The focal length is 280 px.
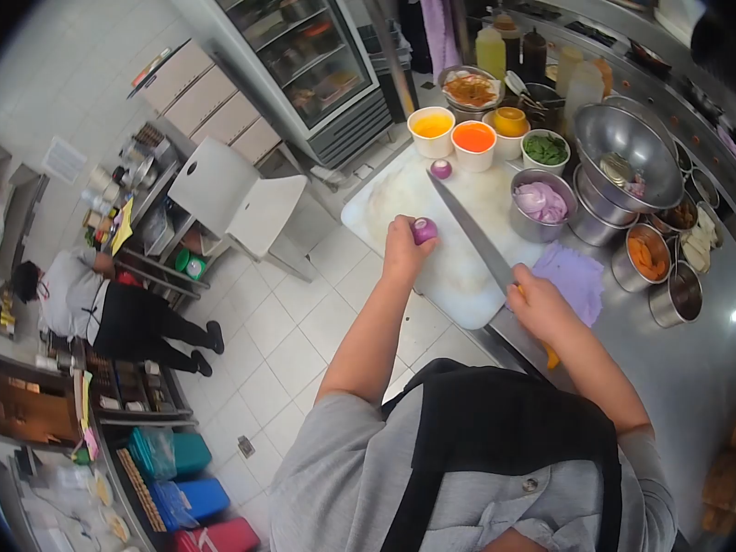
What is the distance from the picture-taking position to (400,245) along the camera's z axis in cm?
46.4

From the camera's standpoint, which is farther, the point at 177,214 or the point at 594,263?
the point at 177,214

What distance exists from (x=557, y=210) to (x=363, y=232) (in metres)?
0.391

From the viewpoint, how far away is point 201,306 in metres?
1.837

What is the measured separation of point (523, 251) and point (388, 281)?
0.860ft

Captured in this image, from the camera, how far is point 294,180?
128.0cm

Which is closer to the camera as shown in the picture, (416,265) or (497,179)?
(416,265)

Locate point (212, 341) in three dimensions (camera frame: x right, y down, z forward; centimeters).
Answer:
(-107.3, 43.9, 170.1)

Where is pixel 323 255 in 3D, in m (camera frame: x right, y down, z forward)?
(-0.269, -0.123, 1.702)

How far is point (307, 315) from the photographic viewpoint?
1539 millimetres

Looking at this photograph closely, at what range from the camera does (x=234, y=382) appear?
5.139 ft

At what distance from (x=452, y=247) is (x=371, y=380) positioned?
28.5 centimetres

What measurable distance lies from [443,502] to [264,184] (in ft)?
4.993

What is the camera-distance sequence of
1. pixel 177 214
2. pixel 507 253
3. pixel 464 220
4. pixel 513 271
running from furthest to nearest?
pixel 177 214 > pixel 507 253 > pixel 464 220 > pixel 513 271

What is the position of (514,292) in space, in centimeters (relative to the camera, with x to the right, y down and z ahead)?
(20.6, 2.2, 36.2)

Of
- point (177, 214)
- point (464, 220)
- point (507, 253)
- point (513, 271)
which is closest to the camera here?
point (513, 271)

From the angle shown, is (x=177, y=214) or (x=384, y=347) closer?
(x=384, y=347)

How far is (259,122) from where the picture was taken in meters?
1.234

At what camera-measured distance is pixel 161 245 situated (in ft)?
4.664

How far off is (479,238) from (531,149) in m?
0.276

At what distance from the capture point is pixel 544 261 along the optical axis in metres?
0.458

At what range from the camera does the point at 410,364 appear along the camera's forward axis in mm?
1302

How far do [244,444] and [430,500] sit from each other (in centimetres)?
172.0
